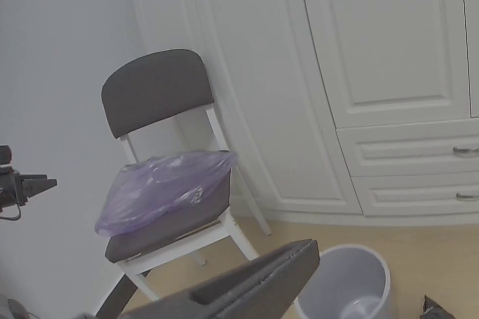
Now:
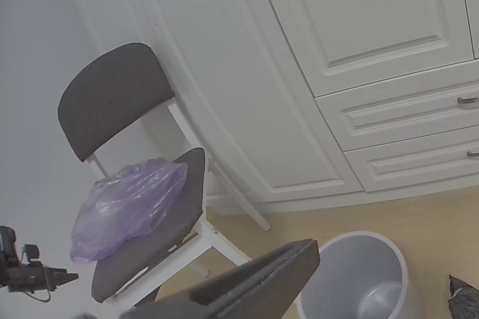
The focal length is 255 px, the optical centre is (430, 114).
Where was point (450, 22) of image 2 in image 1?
[454, 87]
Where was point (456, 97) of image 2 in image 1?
[452, 146]
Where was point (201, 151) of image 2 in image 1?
[229, 154]
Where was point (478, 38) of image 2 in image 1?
[476, 101]
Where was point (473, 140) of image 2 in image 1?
[463, 184]
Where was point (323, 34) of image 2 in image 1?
[352, 80]
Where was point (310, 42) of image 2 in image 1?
[341, 84]
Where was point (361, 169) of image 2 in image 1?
[363, 194]
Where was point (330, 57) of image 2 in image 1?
[354, 99]
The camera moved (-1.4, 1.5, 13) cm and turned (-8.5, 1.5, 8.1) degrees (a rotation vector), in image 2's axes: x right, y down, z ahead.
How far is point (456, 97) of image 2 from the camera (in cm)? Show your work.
Same point in image 1: (452, 146)
Lens distortion: small
Without the rotation = (452, 146) rotated by (8.5, -1.5, -8.1) degrees = (447, 105)
Shift in x = 447 - 456 = -9 px, too small to triangulate
Depth ≈ 61.9 cm
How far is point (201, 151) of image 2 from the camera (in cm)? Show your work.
Same point in image 1: (229, 154)
Lens distortion: too large to triangulate
Depth ≈ 56.8 cm
